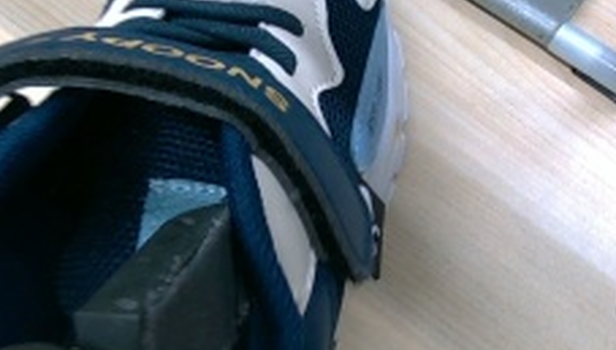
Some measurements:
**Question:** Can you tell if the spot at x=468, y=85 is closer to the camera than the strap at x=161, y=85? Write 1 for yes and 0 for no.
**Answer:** 0

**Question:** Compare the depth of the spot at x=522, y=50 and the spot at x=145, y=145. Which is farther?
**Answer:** The spot at x=522, y=50

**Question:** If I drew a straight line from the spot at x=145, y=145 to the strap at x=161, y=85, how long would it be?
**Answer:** 2.5 cm

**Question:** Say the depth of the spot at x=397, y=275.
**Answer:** 18.3 cm

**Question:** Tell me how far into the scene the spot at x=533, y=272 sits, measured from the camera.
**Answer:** 18.0 cm

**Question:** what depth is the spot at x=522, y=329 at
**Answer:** 17.5 cm

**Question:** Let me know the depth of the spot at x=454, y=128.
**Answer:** 19.7 cm

